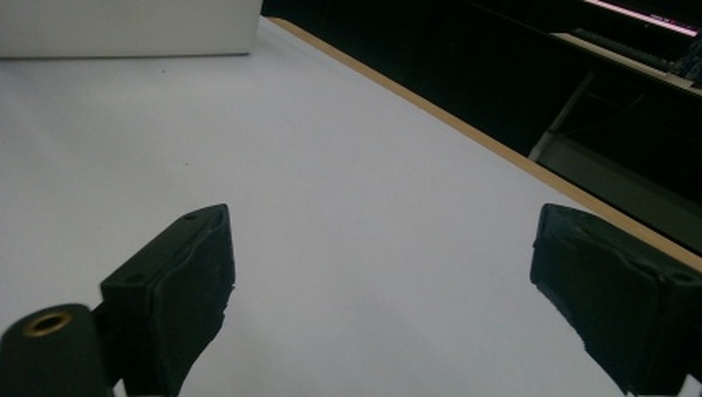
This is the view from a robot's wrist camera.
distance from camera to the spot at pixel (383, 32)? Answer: 1.570 m.
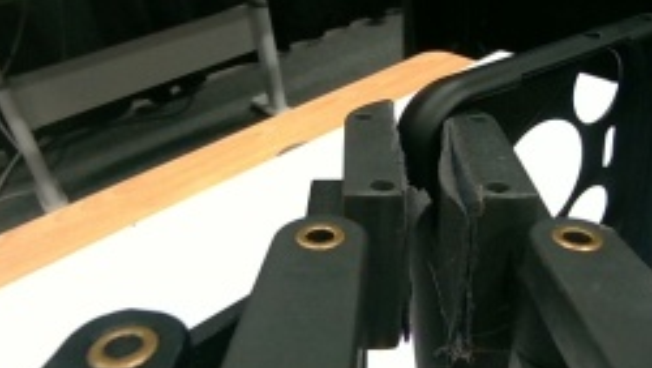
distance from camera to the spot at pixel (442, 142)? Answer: 0.111 m.
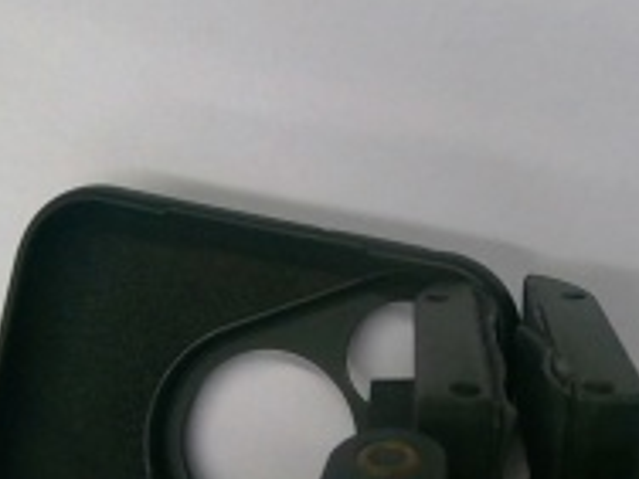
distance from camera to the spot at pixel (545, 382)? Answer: 0.077 m.
